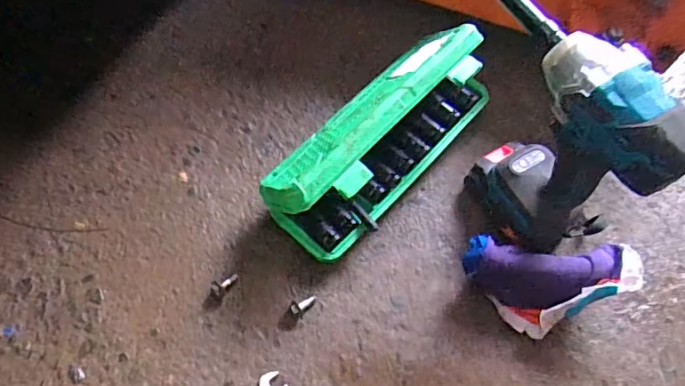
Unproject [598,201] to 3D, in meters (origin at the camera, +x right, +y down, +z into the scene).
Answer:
(0.290, 0.010, 0.583)

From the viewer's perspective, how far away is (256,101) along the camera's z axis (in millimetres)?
622

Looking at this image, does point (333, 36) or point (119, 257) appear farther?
point (333, 36)

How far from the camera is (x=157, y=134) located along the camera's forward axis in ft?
1.947

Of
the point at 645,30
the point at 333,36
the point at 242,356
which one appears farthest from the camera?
the point at 333,36

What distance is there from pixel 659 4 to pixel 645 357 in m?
0.365

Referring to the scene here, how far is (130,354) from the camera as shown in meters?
0.497

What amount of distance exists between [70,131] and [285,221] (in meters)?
0.281

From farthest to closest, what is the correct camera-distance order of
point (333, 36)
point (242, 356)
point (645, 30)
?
point (333, 36) > point (645, 30) > point (242, 356)

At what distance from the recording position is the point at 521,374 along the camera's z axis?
0.501 metres

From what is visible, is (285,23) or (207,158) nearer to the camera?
(207,158)

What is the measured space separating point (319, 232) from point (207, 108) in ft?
0.712

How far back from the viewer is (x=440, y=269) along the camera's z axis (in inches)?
21.35

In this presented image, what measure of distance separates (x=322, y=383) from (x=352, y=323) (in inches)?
2.53

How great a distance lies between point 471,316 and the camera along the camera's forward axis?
0.525m

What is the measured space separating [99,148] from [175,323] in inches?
8.82

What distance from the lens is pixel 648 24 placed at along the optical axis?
55.9 cm

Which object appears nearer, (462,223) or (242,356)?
(242,356)

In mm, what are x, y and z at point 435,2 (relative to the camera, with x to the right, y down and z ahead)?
(122, -250, 675)

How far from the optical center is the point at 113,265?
53.3 centimetres

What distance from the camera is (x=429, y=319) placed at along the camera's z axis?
20.48 inches

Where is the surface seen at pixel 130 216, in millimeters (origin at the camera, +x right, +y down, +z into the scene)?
(-229, 25, 556)

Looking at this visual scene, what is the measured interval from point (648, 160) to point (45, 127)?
2.164 feet
